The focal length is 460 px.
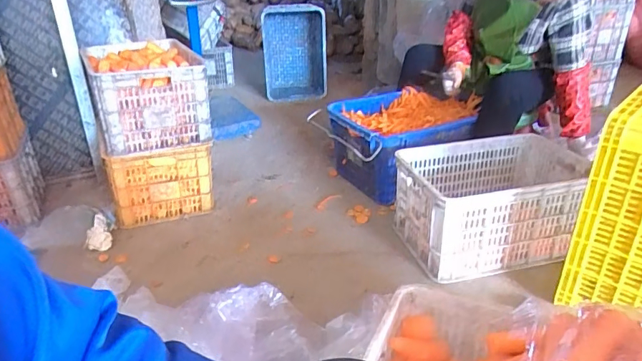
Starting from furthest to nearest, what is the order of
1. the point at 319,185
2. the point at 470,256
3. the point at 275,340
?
the point at 319,185 → the point at 470,256 → the point at 275,340

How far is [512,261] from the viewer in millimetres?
1345

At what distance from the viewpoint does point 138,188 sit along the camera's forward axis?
1.542 m

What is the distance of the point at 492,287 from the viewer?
4.395 ft

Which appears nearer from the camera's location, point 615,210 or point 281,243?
point 615,210

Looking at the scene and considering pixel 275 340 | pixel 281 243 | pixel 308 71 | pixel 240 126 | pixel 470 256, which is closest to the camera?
pixel 275 340

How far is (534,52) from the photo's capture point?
172.0 cm

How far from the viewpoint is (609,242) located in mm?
1073

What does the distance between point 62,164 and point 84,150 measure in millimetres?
99

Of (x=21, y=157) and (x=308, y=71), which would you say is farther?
(x=308, y=71)

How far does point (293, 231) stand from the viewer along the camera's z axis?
161.1 centimetres

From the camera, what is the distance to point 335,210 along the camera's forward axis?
1.655 m

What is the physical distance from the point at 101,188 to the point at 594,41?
2.448 m

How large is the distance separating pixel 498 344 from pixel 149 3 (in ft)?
6.160

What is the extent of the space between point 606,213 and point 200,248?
1155mm

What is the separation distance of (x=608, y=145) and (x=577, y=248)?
277 mm

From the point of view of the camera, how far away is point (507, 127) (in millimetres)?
1737

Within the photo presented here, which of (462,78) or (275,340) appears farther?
(462,78)

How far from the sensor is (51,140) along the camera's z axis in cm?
188.8

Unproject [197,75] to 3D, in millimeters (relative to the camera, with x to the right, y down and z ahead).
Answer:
(-401, -342, 1507)

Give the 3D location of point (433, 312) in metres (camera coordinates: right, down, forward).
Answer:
(0.210, 0.247, 0.866)

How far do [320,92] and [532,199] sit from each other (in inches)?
68.54

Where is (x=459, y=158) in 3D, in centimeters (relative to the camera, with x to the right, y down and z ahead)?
(46.1, -7.3, 153.7)
